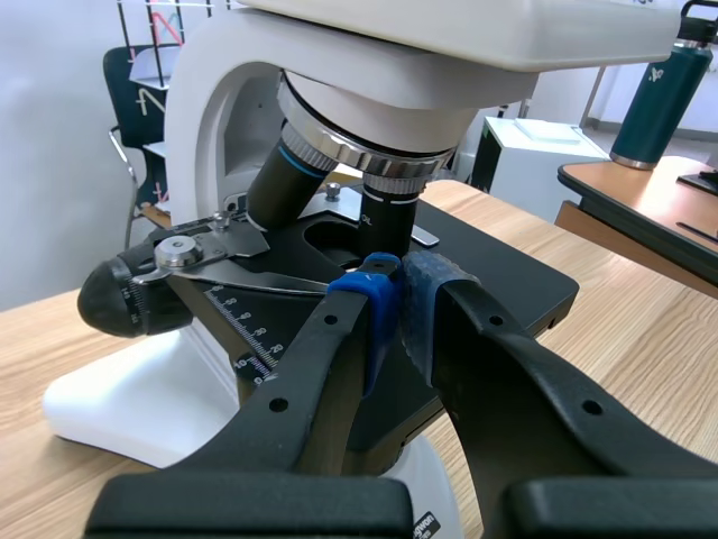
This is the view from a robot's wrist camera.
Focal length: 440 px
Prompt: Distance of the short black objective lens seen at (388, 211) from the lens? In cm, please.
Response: Looks like 16.7 cm.

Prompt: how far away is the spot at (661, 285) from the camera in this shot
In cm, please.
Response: 56.0 cm or so.

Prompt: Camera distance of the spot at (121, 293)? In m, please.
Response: Looks like 0.235 m.

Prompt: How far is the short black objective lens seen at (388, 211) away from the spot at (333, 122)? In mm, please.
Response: About 41 mm.

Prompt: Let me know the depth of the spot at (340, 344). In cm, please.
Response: Depth: 8.9 cm.

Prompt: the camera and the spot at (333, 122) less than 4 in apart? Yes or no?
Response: No

